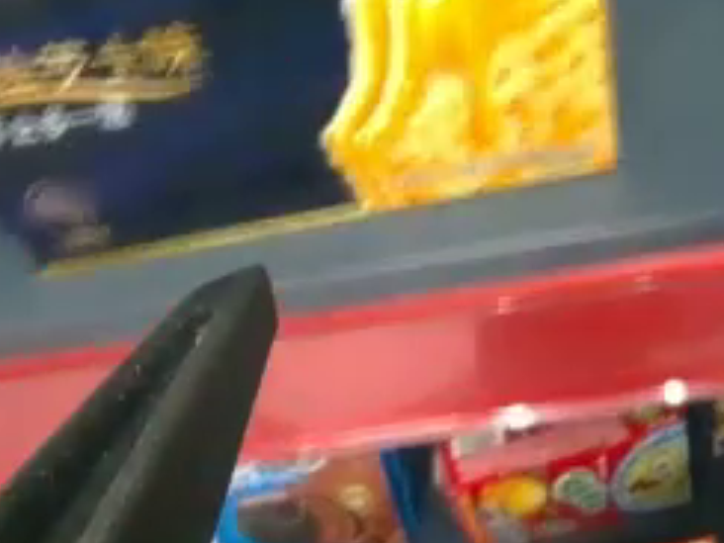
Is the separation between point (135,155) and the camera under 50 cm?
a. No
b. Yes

b.

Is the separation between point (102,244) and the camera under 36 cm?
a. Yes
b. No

a.

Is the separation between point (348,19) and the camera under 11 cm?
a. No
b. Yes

a.

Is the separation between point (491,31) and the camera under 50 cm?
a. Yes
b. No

a.

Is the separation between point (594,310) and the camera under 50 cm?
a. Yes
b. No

a.

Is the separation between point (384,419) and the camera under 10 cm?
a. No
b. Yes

a.

